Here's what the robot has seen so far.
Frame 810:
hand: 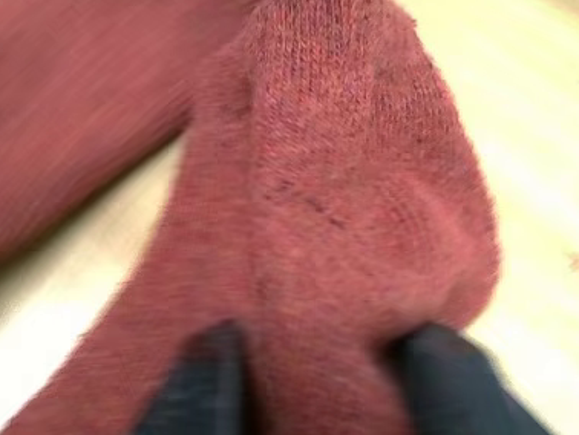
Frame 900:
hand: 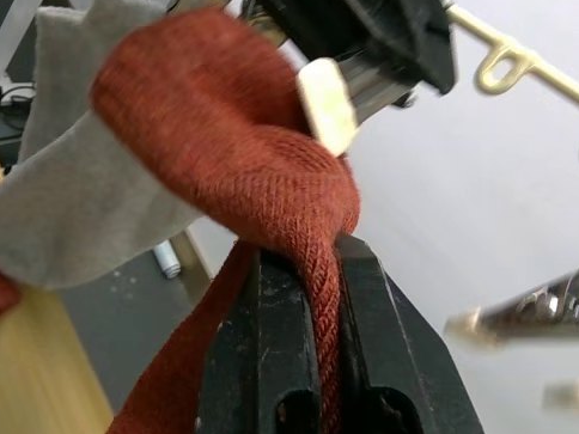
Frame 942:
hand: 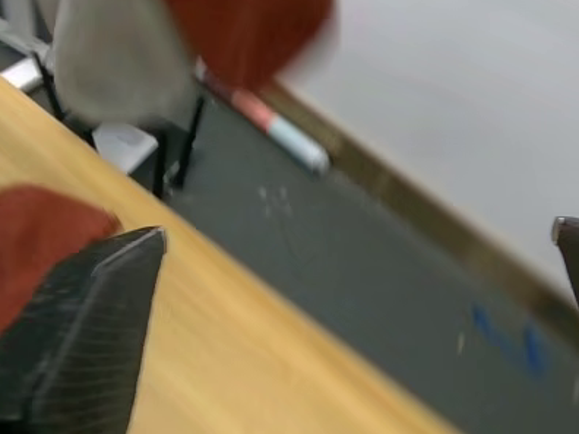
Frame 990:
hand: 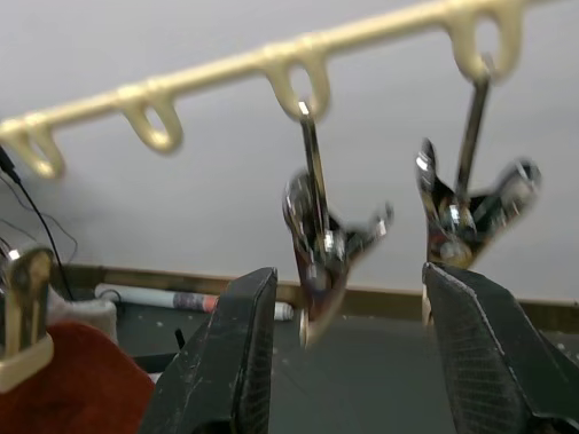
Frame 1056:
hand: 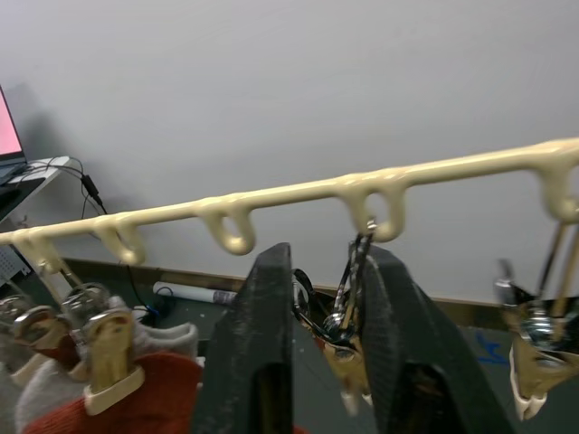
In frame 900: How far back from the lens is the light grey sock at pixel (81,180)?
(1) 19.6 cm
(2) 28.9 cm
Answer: 1
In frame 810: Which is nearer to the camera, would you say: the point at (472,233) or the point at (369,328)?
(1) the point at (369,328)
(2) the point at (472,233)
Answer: 1
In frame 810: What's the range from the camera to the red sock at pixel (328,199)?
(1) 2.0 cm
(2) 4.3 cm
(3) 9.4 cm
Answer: 3
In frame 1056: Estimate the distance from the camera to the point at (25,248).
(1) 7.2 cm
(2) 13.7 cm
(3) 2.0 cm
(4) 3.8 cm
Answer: 2
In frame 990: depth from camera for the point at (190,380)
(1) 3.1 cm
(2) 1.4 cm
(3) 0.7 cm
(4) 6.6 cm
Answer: 4
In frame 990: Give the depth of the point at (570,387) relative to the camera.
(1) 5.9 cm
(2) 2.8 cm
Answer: 1
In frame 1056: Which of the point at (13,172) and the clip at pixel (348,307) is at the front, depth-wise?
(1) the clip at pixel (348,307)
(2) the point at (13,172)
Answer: 1
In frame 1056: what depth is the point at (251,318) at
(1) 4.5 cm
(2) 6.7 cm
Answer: 2
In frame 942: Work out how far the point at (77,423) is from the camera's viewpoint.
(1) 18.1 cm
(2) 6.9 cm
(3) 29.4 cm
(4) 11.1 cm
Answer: 2
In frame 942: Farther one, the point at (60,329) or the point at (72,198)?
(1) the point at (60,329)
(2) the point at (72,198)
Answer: 2
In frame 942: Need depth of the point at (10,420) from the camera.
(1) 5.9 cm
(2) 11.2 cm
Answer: 1
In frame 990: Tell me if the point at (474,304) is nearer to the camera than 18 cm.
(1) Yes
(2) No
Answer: 1
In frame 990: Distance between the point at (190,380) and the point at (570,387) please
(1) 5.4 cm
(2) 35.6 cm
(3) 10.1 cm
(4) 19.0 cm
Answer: 1
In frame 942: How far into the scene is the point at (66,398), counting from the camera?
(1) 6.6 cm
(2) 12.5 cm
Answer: 1
